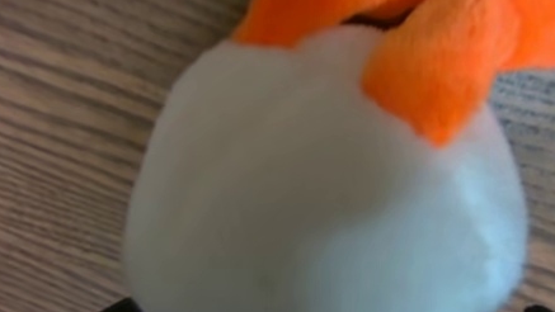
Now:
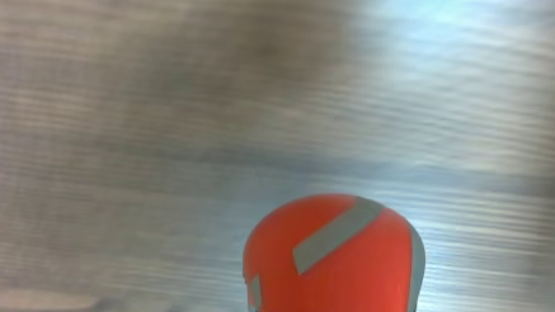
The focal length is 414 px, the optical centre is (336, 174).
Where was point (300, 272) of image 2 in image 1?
moved
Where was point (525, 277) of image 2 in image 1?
out of view
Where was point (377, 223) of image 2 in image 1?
moved
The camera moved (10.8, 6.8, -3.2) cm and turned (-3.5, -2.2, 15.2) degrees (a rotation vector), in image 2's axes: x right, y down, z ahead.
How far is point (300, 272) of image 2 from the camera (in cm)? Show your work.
Match in image 1: it moved, so can't triangulate
Estimated depth ≈ 6.8 cm
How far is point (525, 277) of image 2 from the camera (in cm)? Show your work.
Match in image 1: out of view, so can't triangulate
Estimated depth ≈ 21.1 cm
